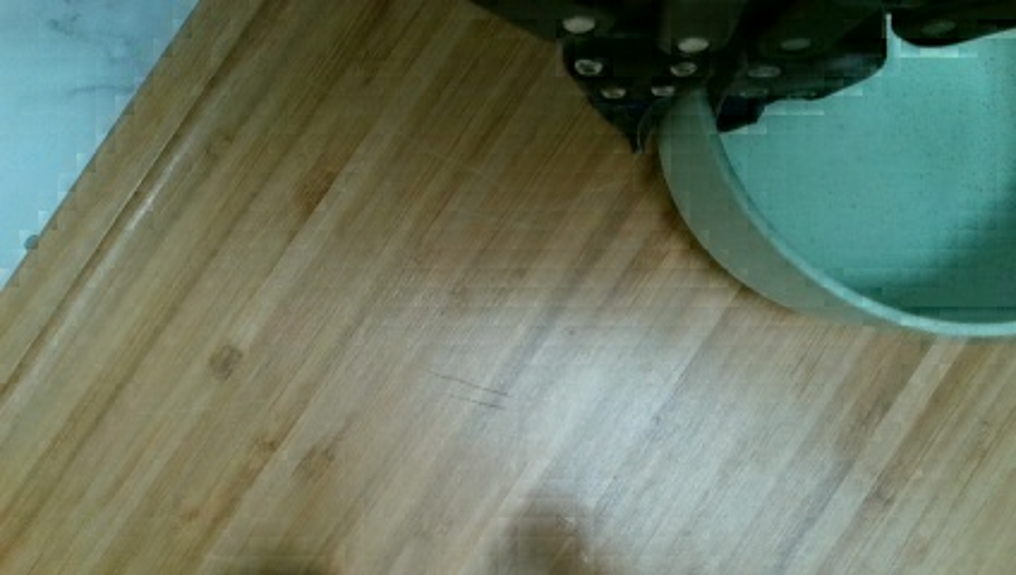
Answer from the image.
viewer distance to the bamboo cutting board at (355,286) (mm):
207
